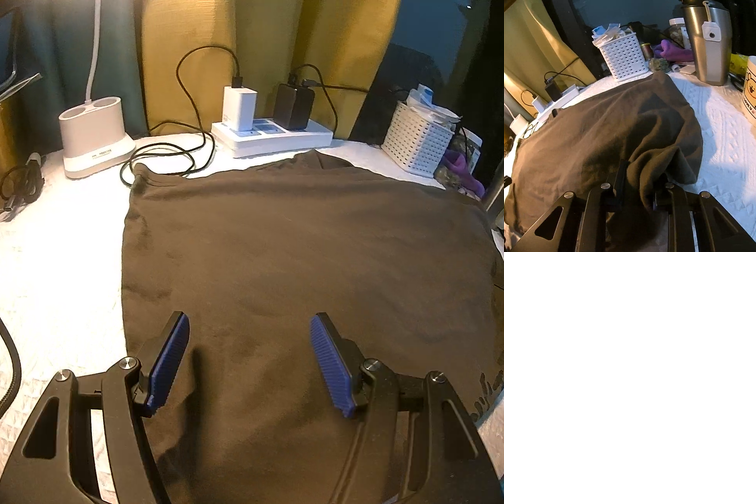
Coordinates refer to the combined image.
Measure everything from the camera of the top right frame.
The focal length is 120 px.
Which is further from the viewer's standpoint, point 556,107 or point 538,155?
point 556,107

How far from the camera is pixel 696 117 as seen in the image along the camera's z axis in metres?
0.143

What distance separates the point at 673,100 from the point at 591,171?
14.2cm

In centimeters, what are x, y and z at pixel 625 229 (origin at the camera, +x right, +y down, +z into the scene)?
(-0.6, 9.3, 7.9)

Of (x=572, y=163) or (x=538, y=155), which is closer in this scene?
(x=572, y=163)

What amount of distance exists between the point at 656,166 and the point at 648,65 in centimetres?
27.1

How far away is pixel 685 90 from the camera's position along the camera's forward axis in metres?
0.189

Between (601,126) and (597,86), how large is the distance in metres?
0.225

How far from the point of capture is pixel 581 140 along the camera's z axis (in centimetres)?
17.2

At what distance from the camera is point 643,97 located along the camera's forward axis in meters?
0.172

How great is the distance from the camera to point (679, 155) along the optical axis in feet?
0.302

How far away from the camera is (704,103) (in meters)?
0.155

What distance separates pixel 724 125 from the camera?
0.388ft

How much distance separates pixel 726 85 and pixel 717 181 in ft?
0.585

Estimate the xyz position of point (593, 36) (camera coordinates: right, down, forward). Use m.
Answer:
(-0.093, -0.222, 0.225)

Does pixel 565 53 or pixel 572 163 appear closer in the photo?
pixel 572 163

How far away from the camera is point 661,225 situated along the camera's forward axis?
7.5cm
